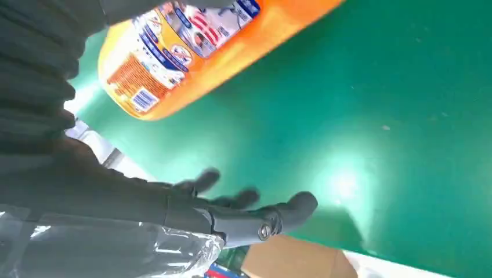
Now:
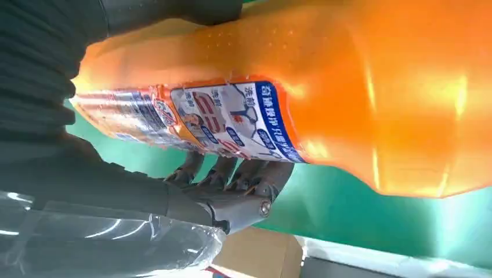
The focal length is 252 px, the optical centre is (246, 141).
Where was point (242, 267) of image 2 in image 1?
out of view
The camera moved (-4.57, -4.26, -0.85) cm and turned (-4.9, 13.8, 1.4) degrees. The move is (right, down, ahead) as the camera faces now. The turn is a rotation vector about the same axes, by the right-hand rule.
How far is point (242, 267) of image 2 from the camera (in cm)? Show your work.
Same point in image 1: out of view, so can't triangulate
Depth ~ 60.9 cm
